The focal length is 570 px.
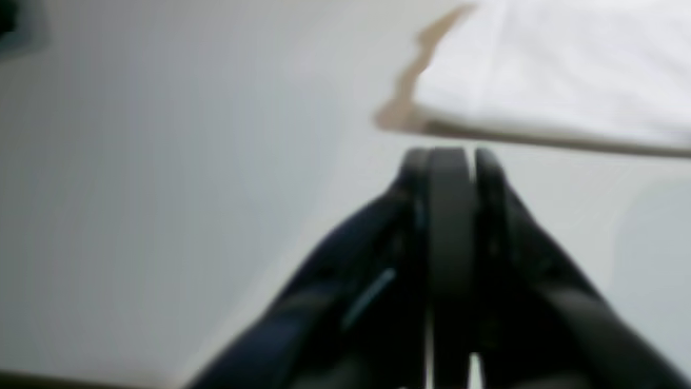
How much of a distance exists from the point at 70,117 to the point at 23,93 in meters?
0.068

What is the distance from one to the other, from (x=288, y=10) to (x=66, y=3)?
9.19 inches

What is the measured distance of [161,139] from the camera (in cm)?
32.3

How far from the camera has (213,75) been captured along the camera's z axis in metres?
0.363

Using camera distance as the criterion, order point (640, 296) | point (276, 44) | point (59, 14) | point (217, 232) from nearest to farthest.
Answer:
point (640, 296)
point (217, 232)
point (276, 44)
point (59, 14)

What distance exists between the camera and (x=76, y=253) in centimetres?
27.1

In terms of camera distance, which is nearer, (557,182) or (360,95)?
(557,182)

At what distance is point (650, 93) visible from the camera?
224mm

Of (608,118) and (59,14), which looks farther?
(59,14)

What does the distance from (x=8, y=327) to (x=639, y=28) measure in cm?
30.2

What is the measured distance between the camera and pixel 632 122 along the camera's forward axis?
8.52 inches

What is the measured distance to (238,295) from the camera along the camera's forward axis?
221 mm

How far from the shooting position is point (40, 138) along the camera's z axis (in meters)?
0.363

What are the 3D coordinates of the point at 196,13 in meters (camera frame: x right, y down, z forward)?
(-0.103, -0.130, 0.441)

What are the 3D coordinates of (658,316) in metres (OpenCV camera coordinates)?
(0.097, 0.038, 0.162)

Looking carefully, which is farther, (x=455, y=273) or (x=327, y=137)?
(x=327, y=137)

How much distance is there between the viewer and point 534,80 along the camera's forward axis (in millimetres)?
249

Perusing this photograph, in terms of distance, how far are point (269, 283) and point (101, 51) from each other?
289 mm

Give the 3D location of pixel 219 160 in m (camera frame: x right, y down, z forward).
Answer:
(-0.059, -0.016, 0.293)

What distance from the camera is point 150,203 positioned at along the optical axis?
28.2 cm

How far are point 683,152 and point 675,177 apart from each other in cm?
1.5

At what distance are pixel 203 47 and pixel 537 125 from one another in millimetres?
244

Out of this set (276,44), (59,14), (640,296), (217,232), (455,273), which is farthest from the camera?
(59,14)
